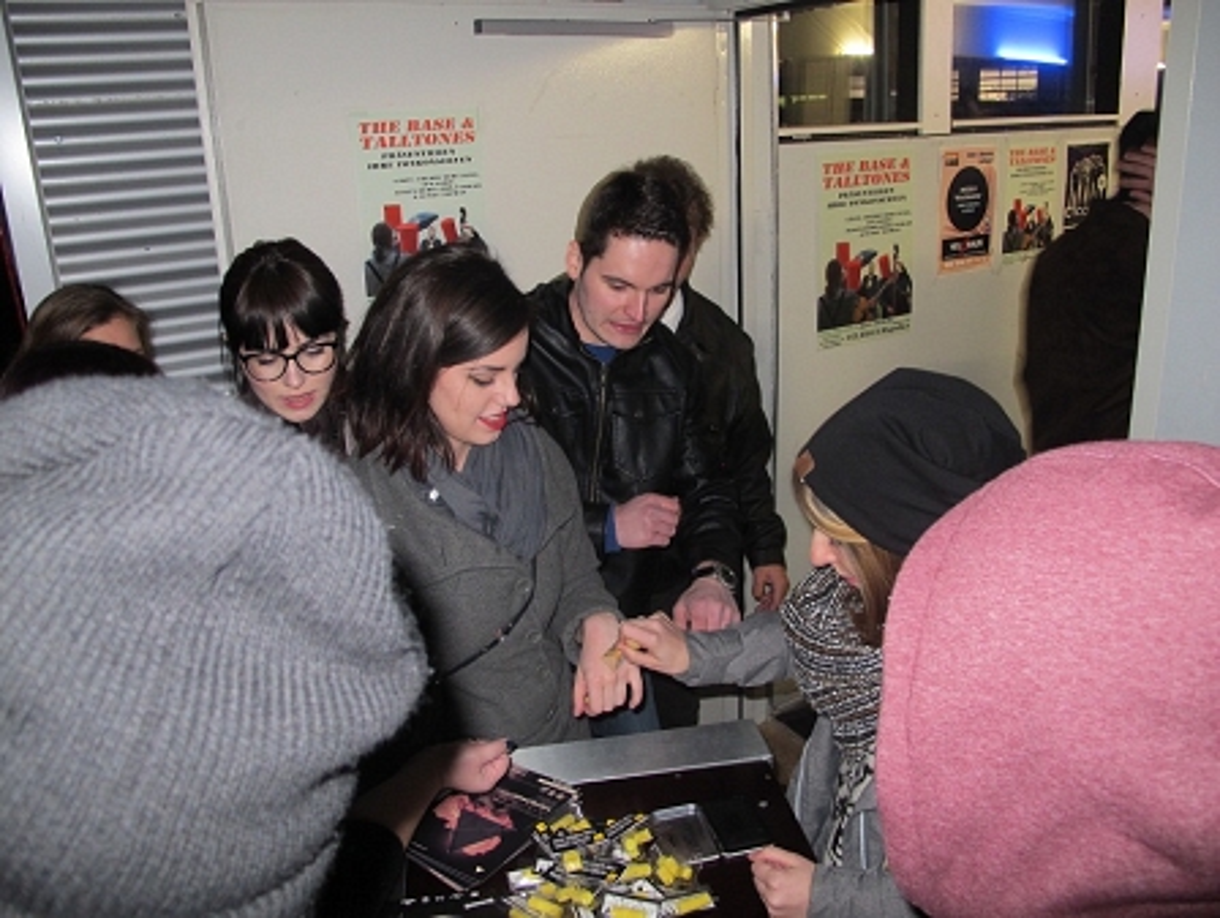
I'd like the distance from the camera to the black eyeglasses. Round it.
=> approx. 1.8 m
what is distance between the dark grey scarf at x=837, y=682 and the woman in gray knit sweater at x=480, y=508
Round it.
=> approx. 0.5 m
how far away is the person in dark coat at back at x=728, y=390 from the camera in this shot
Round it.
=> approx. 2.2 m
